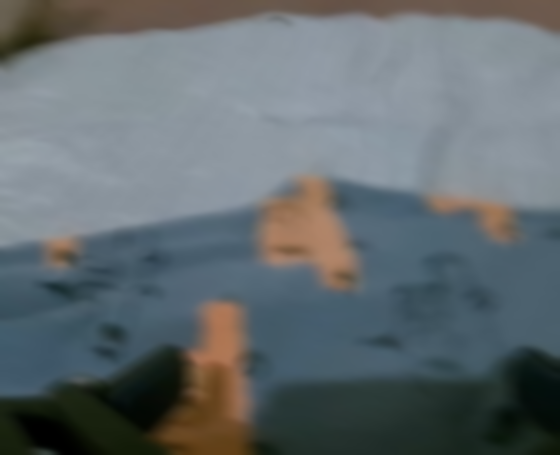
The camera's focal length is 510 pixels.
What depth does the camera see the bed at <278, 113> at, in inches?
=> 15.3 inches
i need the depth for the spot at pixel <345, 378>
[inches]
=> 6.9 inches
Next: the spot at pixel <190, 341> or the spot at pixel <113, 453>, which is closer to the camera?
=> the spot at pixel <113, 453>
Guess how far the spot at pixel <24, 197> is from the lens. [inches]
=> 12.7 inches
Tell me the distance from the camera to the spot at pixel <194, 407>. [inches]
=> 6.7 inches
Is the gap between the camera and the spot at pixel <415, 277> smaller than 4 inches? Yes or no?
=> no
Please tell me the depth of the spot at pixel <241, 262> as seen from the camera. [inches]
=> 9.1 inches
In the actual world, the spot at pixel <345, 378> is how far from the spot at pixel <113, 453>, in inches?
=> 4.6 inches
